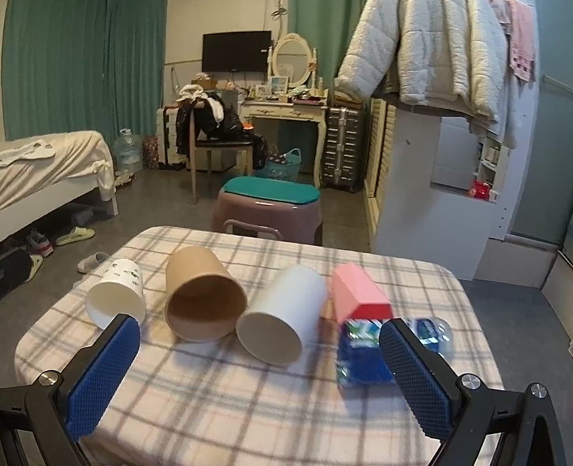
I'm trying to figure out if pixel 172,354 or pixel 330,132 is closer to the camera. Which? Pixel 172,354
Judging from the image, how far is pixel 266,7 from pixel 172,354? About 3.05 m
What's the range from the camera to pixel 266,7? About 2.21 m
Compute the depth of pixel 211,48 in camera coordinates. About 2.46 m
Which one's further back, pixel 34,302 or pixel 424,253? Pixel 424,253
Let me know the depth of pixel 466,248. About 1.26 m
Estimate, in the real 3D scene, the distance from pixel 330,132 to pixel 34,302. About 2.33 m
